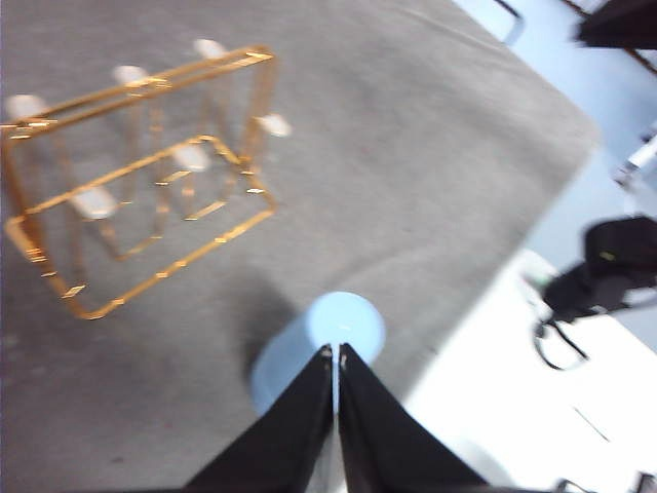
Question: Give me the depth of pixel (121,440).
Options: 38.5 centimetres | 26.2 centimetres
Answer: 38.5 centimetres

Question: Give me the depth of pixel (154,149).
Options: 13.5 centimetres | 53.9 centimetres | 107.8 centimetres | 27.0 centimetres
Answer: 53.9 centimetres

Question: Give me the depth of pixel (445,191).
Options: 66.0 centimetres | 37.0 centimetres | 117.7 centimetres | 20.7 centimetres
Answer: 66.0 centimetres

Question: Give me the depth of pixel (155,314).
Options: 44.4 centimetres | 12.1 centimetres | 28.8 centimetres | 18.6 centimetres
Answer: 44.4 centimetres

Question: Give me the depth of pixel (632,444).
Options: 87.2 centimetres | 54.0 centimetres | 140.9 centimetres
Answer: 54.0 centimetres

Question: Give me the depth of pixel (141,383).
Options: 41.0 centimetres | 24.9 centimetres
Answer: 41.0 centimetres

